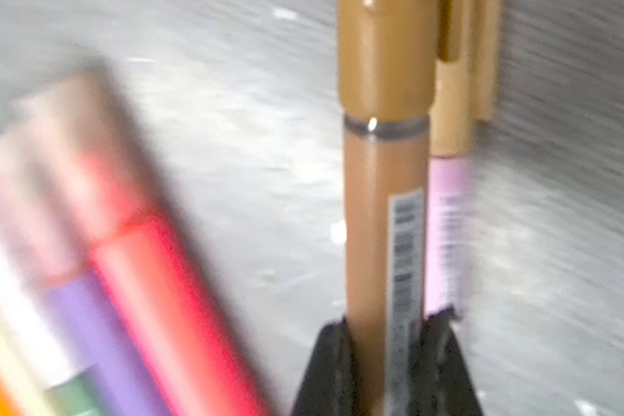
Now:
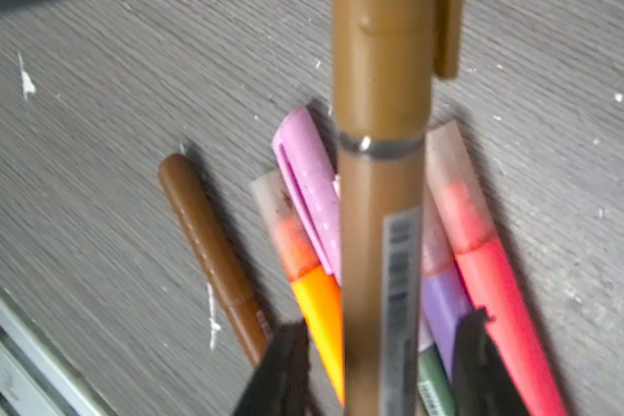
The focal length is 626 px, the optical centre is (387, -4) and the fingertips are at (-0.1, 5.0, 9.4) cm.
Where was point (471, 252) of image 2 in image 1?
[117, 241]
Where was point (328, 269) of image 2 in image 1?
out of view
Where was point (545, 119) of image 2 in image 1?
[198, 53]
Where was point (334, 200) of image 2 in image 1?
out of view
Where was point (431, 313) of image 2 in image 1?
[69, 332]
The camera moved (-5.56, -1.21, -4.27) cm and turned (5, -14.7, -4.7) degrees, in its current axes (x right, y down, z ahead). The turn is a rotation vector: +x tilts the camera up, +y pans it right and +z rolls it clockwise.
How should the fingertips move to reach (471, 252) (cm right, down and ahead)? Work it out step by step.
Match in image 1: (117, 241)
Lens distortion: small
With the camera's turn undone = (117, 241) rotated by (-5, 14.7, 4.7) degrees = (266, 269)
Parallax in x = 266 - 471 = -205 px
Pixels from centre = 266 - 387 = -121 px
Depth = (focal length × move right - pixels from centre × move ahead) / parallax = (626 × (-5.56) - (-121) × (-4.27)) / (-205) = (-3480.56 - 516.67) / (-205) = -3997.23 / (-205) = 19.5 cm
Right of the camera ≈ 2.7 cm
Down from the camera ≈ 7.5 cm
From the fingertips = (right, down, depth) - fingertips = (2.7, 7.5, 19.5) - (-0.1, 5.0, 9.4) = (2.8, 2.5, 10.1) cm
Between the fingers? no
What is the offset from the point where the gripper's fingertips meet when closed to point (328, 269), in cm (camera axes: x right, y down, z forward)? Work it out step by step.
Match in image 1: out of view, so can't triangulate
Depth by eye ≈ 21.6 cm
Right of the camera ≈ -2.0 cm
Down from the camera ≈ 8.8 cm
From the fingertips = (right, down, depth) - fingertips = (-2.0, 8.8, 21.6) - (-0.1, 5.0, 9.4) = (-1.9, 3.8, 12.2) cm
Between the fingers? no
